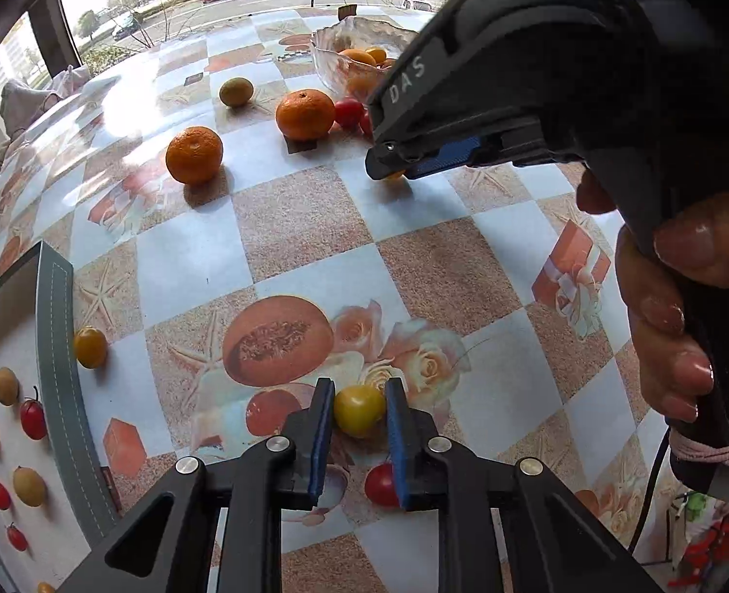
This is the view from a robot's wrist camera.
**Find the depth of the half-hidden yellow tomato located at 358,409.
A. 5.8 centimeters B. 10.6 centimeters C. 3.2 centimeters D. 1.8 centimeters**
B.

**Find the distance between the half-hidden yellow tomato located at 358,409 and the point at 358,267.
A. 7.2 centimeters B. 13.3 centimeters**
A.

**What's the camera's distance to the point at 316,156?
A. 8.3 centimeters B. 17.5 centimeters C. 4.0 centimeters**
B.

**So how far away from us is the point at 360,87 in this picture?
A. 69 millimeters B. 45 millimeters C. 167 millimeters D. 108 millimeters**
C.

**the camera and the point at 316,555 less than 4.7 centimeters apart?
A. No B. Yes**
A.

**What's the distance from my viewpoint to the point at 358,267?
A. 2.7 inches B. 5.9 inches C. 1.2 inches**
B.

